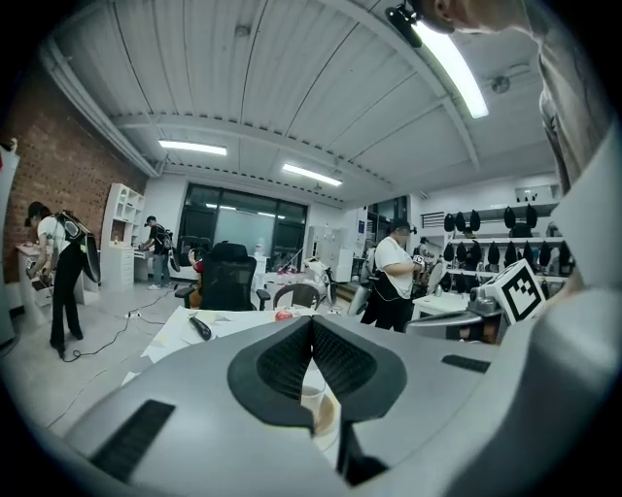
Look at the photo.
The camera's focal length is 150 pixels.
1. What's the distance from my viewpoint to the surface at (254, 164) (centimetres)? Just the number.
298.8
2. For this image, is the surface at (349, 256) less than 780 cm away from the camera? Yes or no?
yes
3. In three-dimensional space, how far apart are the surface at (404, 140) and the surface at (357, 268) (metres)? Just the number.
3.999
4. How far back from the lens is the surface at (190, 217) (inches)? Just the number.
127.8
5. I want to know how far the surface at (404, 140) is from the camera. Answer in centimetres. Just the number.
177.0
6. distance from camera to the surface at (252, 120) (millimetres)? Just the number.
1722
